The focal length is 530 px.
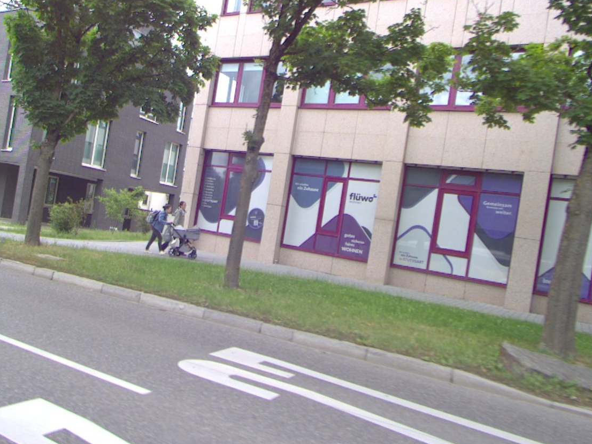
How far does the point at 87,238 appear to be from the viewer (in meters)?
18.1

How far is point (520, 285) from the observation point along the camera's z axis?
1452 cm

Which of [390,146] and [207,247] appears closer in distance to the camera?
[390,146]

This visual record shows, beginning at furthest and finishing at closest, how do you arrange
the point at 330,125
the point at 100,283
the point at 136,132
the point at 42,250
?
the point at 136,132 → the point at 330,125 → the point at 42,250 → the point at 100,283

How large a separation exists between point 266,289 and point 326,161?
8.11 m

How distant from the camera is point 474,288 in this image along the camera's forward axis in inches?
606

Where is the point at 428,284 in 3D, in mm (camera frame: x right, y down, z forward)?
(3741, 1724, 15908)

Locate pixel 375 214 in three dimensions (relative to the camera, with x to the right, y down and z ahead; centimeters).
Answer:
(237, -24, 1675)

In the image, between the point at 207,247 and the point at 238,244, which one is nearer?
the point at 238,244

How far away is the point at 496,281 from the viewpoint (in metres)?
15.2

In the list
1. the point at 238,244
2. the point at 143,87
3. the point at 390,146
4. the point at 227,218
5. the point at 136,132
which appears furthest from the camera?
the point at 136,132

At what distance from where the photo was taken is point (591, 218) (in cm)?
826

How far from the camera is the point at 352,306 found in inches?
394

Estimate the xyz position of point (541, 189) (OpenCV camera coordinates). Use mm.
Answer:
(6187, -799, 14497)

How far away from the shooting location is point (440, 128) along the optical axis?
15835 mm

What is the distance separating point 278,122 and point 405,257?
239 inches

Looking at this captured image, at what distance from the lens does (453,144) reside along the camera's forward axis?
51.4ft

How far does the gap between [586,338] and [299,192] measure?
9.72m

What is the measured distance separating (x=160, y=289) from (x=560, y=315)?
6.10 metres

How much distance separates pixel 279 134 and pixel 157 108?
624cm

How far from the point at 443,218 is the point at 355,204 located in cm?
267

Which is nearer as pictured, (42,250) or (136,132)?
(42,250)

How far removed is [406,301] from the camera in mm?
11649
